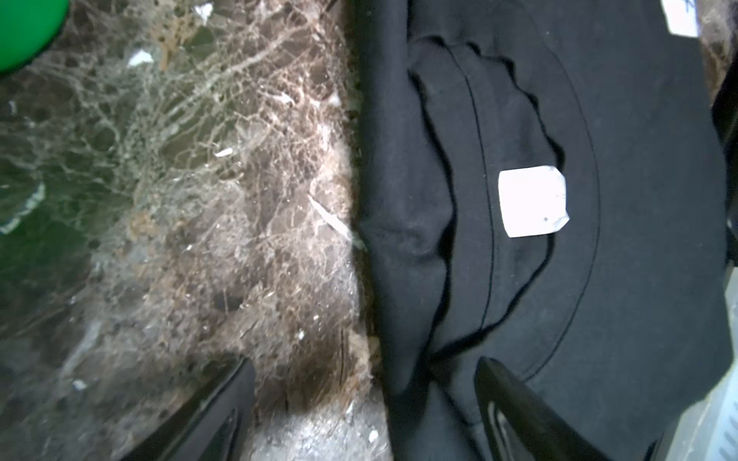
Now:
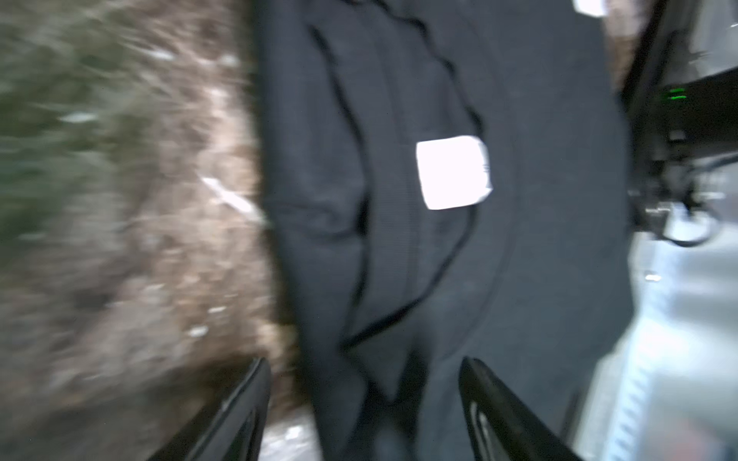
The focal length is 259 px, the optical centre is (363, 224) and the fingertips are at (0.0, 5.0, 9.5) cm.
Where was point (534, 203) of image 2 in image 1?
[616, 233]
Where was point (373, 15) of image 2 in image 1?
[464, 56]
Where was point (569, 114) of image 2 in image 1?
[659, 141]
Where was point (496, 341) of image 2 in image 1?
[572, 373]
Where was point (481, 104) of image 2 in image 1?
[561, 134]
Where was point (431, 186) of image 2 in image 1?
[510, 215]
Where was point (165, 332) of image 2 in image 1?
[278, 333]
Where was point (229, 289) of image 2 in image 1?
[326, 300]
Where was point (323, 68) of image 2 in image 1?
[417, 106]
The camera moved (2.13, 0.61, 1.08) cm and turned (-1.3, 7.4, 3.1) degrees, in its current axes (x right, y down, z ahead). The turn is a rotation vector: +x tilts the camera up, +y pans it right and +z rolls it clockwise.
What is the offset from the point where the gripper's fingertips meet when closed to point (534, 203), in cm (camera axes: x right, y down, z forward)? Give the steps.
Match in image 1: (616, 233)
Lens distortion: small
Corrected for the turn = (616, 233) rotated by (1.3, -7.4, -3.1) degrees = (558, 215)
Disparity in x = 558 - 534 = 24 px
Pixels from centre = 558 - 363 = 195 px
Depth = (focal length · move right - pixels from centre · move ahead) / disparity = (259 · 2.13 - 195 · 1.08) / 24 = (551.67 - 210.6) / 24 = 341.07 / 24 = 14.2 cm
Right of the camera = (x - centre x) · depth / focal length = (534 - 363) · 14.2 / 259 = 9.4 cm
Down from the camera = (y - centre y) · depth / focal length = (203 - 224) · 14.2 / 259 = -1.2 cm
From the fingertips = (right, down, depth) - fingertips = (9.4, -1.2, 14.2) - (0.0, 5.0, 9.5) = (9.4, -6.2, 4.7) cm
If I closed now, would that point be between the fingertips? no
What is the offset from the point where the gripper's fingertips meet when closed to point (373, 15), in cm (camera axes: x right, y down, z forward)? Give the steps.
Match in image 1: (464, 56)
Lens distortion: small
Corrected for the turn = (464, 56) rotated by (1.3, -7.4, -3.1) degrees = (419, 50)
Disparity in x = 419 - 373 = 46 px
Pixels from centre = 419 - 363 = 56 px
Depth = (focal length · move right - pixels from centre · move ahead) / disparity = (259 · 2.13 - 56 · 1.08) / 46 = (551.67 - 60.48) / 46 = 491.19 / 46 = 10.7 cm
Right of the camera ≈ 0.4 cm
Down from the camera ≈ -8.1 cm
From the fingertips = (right, down, depth) - fingertips = (0.4, -8.1, 10.7) - (0.0, 5.0, 9.5) = (0.4, -13.1, 1.2) cm
If I closed now, would that point be between the fingertips? no
